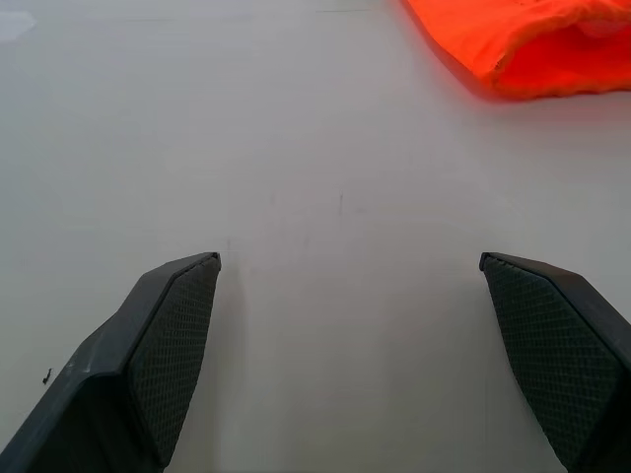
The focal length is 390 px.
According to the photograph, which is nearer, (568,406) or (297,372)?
(568,406)

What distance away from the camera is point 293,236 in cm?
11.8

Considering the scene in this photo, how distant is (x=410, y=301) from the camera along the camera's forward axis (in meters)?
0.10

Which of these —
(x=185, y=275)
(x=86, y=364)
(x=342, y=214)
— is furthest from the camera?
(x=342, y=214)

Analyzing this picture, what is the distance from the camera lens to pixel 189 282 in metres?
0.08

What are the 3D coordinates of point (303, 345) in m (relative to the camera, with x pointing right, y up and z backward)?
(-0.003, -0.027, -0.097)

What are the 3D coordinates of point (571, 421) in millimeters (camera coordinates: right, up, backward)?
(44, -31, -66)

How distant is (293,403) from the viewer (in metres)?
0.09

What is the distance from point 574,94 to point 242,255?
157mm

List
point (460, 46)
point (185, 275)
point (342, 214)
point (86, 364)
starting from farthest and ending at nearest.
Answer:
point (460, 46) > point (342, 214) > point (185, 275) > point (86, 364)

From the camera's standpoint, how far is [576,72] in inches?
6.47

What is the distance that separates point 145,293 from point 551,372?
0.249 feet

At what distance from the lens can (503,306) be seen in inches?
3.55

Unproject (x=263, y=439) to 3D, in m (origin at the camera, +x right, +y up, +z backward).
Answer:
(-0.011, -0.044, -0.084)

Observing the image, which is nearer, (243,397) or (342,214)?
(243,397)

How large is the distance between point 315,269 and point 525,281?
53 millimetres

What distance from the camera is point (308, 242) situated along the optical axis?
117 millimetres

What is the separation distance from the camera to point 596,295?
6.9 centimetres

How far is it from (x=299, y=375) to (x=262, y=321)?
0.056 ft

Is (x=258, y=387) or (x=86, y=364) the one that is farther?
(x=258, y=387)

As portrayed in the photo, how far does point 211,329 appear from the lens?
99 mm

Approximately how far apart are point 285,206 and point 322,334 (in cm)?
4.6
